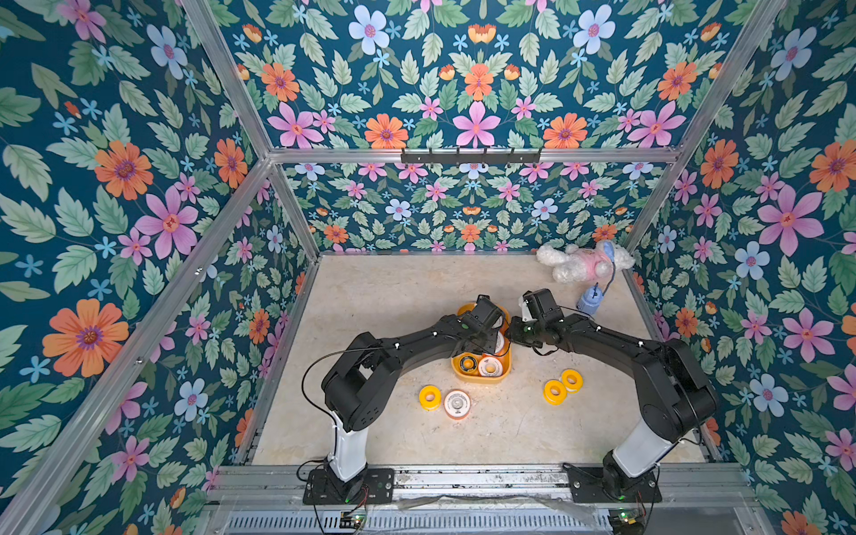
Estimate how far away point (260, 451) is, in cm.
80.9
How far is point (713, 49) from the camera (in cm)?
76.2
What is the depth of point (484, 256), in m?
1.231
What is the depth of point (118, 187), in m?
0.555
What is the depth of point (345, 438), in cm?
54.0
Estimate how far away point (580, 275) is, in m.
1.064
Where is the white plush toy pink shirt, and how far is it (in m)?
(570, 264), 1.055 m
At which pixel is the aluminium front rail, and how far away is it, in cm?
(405, 476), 77.1 cm
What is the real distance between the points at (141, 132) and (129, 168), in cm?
9.4
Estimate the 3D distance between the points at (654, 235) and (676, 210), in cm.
12.4
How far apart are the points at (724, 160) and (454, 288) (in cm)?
81.5
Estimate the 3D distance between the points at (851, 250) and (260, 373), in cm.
134.8
